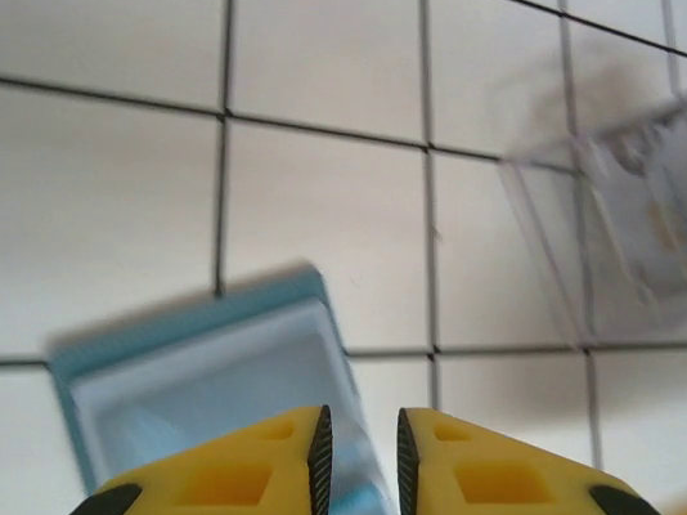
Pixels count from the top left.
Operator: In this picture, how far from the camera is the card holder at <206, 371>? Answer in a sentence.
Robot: Along the camera's viewing axis, the card holder at <206, 371> is 198 millimetres out.
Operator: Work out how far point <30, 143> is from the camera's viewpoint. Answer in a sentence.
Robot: In this image, the depth of point <30, 143> is roughly 186 millimetres.
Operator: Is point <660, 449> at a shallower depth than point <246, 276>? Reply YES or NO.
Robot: NO
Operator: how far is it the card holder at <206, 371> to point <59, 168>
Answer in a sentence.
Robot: From the card holder at <206, 371> to point <59, 168> it is 93 millimetres.
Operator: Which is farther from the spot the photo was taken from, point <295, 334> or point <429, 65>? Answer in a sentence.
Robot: When point <295, 334> and point <429, 65> are compared by camera distance, the farther is point <429, 65>.
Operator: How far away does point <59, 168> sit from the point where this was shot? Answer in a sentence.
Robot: Point <59, 168> appears at a camera distance of 188 millimetres.
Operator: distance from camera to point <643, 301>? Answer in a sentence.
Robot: From the viewpoint of this photo, point <643, 301> is 261 millimetres away.
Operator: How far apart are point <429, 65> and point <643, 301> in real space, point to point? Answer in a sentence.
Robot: Measured in 3D, the distance from point <429, 65> to point <643, 301> is 167 millimetres.
